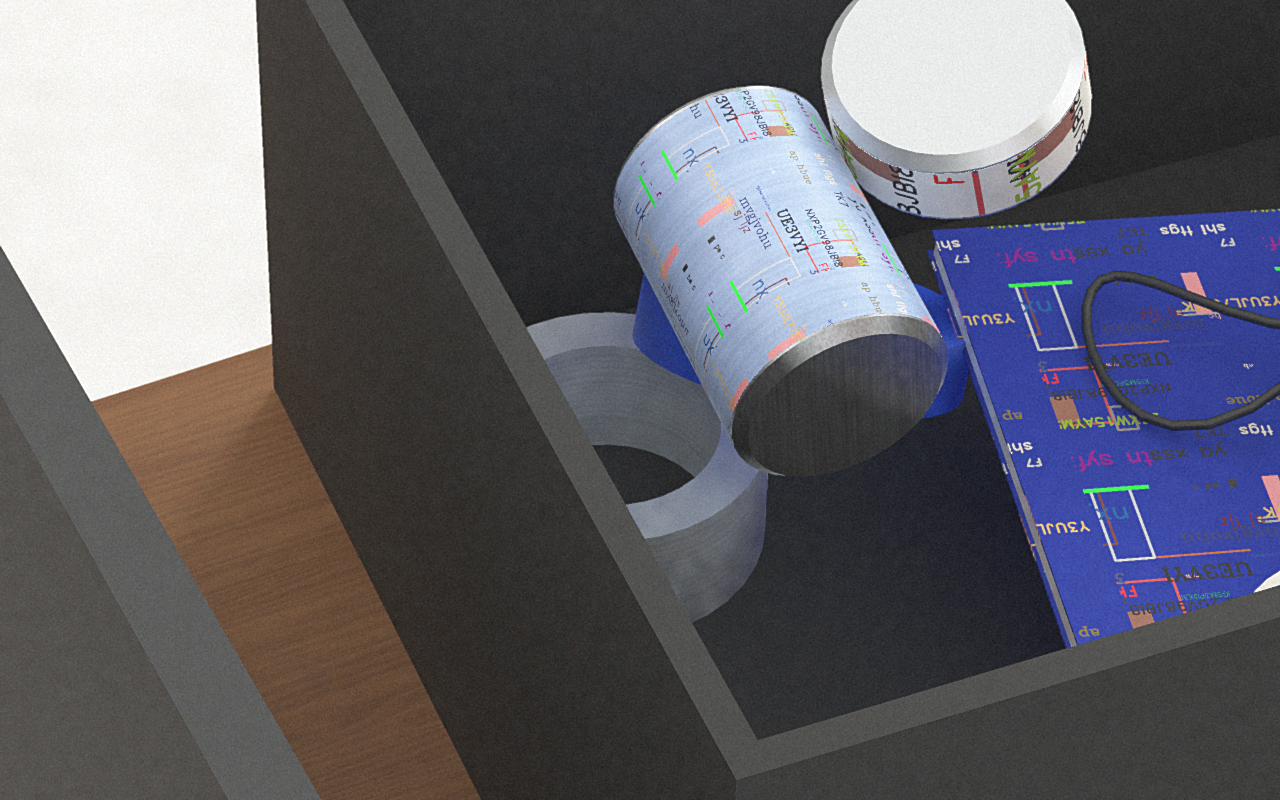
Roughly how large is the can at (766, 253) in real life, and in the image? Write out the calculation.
Real size ≈ 12.7 cm
Endpoints: (689, 102), (870, 456)
Size in the image = √((870 − 689)² + (456 − 102)²) = 398 px
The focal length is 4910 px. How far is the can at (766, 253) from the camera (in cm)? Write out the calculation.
Distance from the camera = focal length × real size / size in the image = 4910 × 12.7 / 398 = 156.7 cm
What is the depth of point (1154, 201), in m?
1.81
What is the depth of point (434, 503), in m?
1.56
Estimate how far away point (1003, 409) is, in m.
1.61
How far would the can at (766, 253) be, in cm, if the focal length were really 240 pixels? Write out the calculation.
Distance from the camera = focal length × real size / size in the image = 240 × 12.7 / 398 = 7.7 cm
